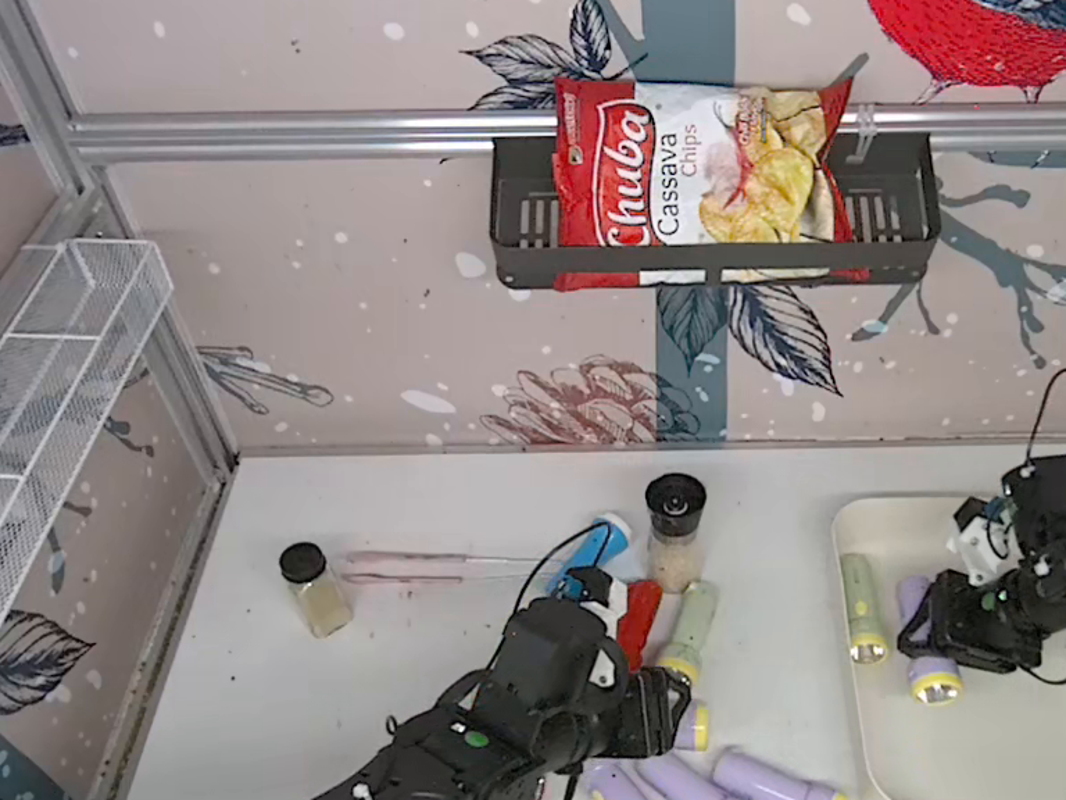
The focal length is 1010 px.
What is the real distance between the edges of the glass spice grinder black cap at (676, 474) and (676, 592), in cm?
13.0
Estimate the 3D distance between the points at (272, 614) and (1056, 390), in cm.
80.5
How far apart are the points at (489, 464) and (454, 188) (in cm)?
35.6
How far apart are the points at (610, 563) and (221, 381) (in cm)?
52.1
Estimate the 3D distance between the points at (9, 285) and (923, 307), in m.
0.91
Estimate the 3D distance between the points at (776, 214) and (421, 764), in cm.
56.7
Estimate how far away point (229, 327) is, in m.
1.15
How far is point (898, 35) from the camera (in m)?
0.92
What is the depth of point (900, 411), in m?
1.24
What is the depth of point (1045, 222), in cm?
106.0
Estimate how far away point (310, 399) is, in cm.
122.0
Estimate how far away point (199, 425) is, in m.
1.21
